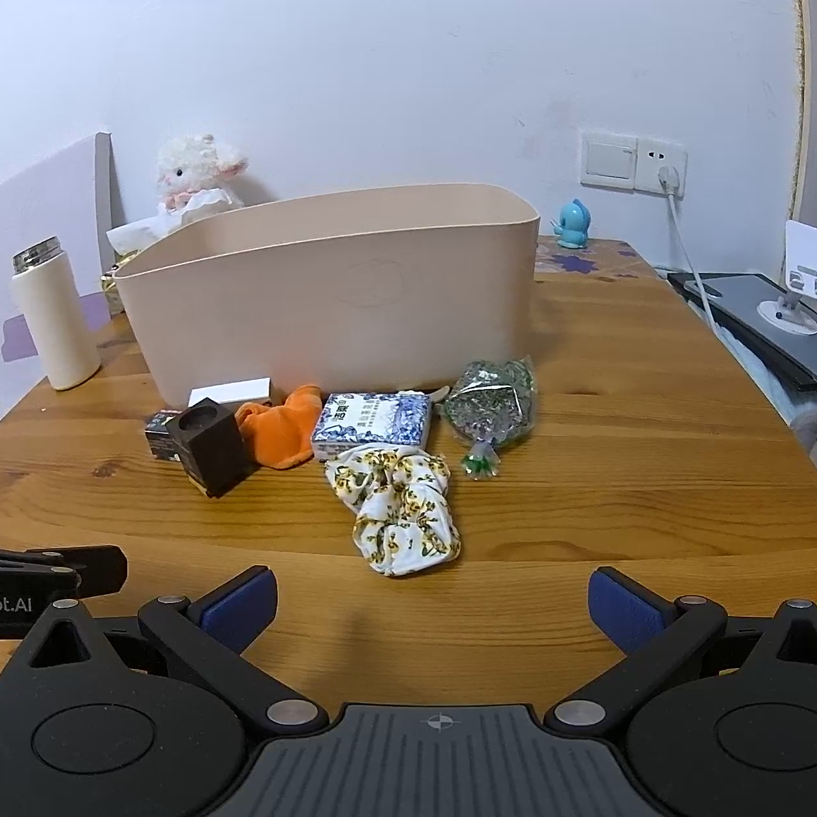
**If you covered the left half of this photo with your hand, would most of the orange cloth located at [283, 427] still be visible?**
no

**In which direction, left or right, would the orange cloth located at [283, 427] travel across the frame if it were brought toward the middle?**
right

